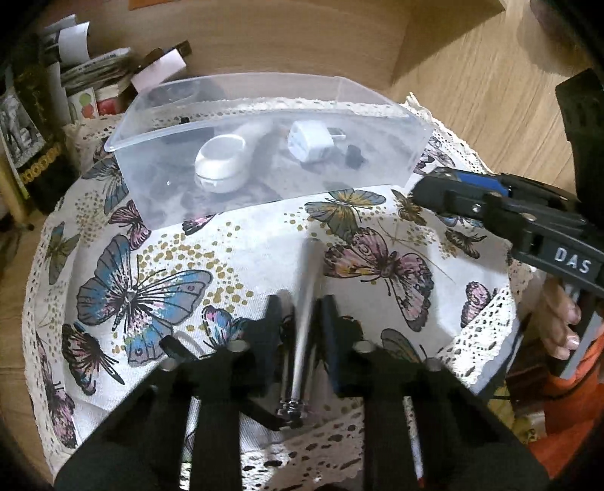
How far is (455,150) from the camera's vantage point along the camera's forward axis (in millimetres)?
336

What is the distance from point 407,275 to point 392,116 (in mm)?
171

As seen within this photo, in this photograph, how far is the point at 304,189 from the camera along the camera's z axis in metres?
0.18

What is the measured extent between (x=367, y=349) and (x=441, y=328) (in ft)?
0.30

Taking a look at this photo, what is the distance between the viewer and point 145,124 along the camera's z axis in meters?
0.20

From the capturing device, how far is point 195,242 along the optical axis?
14.2 centimetres

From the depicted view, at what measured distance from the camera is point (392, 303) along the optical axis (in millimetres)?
138

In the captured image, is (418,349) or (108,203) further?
(108,203)

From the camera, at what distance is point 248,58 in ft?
0.93

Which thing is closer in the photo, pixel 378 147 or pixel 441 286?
pixel 441 286

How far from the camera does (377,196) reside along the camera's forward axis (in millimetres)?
204

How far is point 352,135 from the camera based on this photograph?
0.506 feet

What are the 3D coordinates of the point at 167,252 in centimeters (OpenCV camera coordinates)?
(-8.7, 0.6, 13.3)

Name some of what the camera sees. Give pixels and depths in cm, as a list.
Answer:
- white plug adapter (309,145): 14.8 cm
- white scoop (223,162): 13.1 cm
- black strip (261,411): 8.8 cm
- box (377,170): 19.9 cm
- silver metal rod (310,272): 13.3 cm
- butterfly cloth (151,272): 12.3 cm

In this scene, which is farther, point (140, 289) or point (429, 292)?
point (429, 292)

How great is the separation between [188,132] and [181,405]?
0.12m

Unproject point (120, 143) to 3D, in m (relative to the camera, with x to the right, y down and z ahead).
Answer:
(-0.094, -0.052, 0.085)

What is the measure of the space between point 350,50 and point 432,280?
1.437 feet
